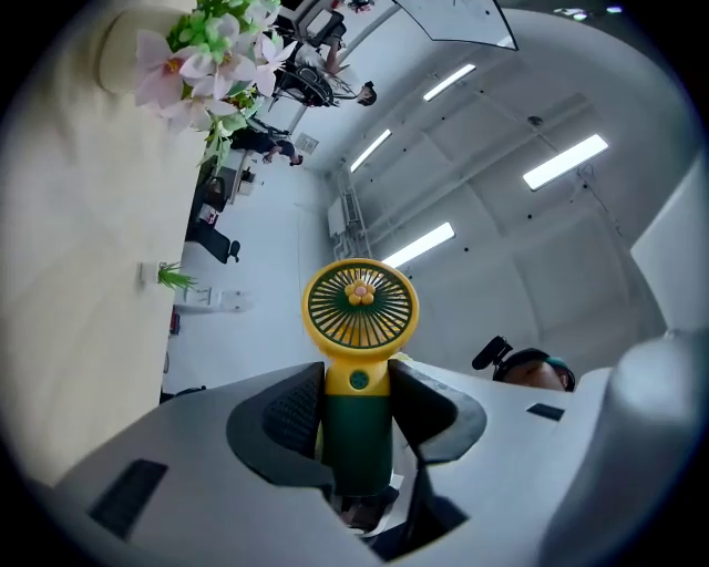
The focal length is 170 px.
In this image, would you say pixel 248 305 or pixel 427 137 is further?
pixel 427 137

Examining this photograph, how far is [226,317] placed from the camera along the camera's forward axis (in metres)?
2.085

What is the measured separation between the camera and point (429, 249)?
6.785 ft

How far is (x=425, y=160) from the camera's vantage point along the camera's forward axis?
9.269 feet

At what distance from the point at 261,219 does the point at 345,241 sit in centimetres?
178.6

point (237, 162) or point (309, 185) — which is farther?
point (309, 185)

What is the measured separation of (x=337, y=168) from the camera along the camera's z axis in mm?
4788

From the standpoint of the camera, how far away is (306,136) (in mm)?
3628

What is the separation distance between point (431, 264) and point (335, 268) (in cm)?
312.4

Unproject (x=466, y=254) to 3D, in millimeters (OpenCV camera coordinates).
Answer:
(1833, -461, 2404)

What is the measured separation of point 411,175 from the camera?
3.082 m

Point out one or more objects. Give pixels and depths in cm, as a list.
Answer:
- grille (360, 308): 9.3 cm

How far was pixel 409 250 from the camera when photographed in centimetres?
225.4

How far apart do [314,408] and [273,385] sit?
0.105 ft

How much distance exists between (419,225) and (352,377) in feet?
11.192

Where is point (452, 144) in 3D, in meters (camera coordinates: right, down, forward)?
(1.883, -2.640, 2.387)

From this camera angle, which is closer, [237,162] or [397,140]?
[237,162]

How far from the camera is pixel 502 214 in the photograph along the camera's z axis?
1965 millimetres
